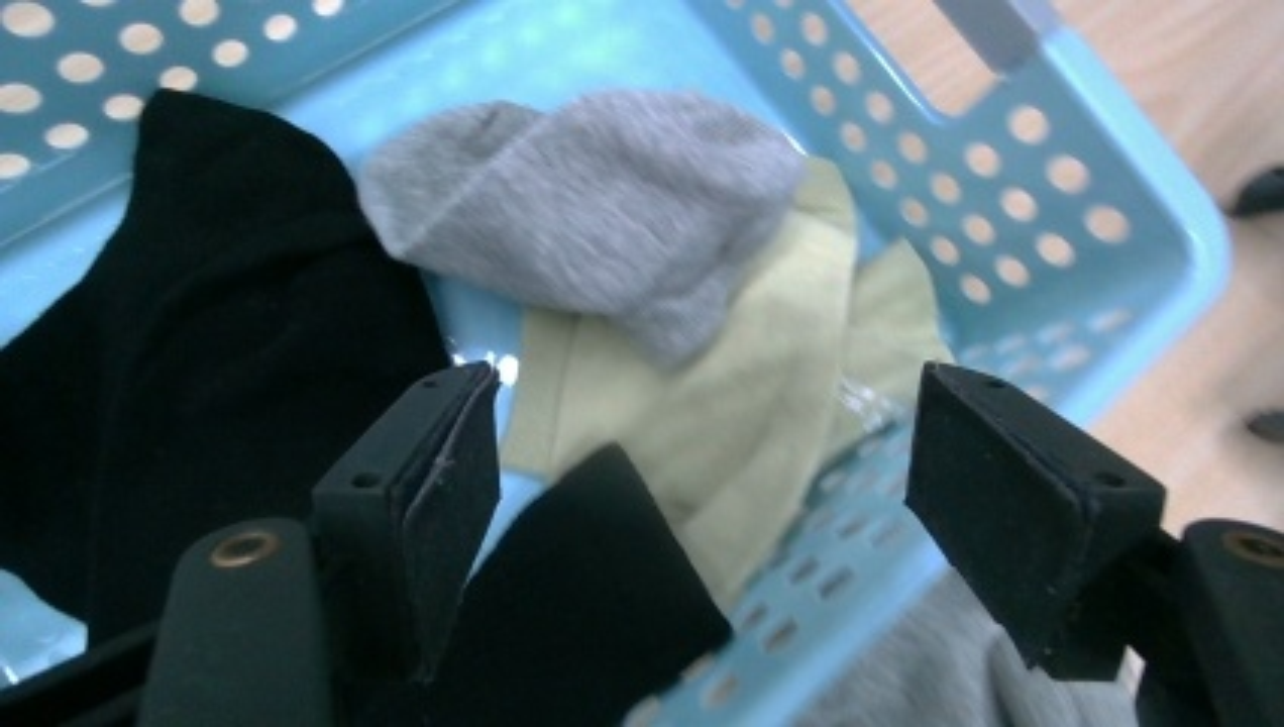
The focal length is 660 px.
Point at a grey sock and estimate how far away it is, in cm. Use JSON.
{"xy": [601, 207], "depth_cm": 14.3}
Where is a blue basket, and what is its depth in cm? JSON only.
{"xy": [1058, 219], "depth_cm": 16.5}
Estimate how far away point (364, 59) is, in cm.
20.4
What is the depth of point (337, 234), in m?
0.170
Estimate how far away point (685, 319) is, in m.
0.165
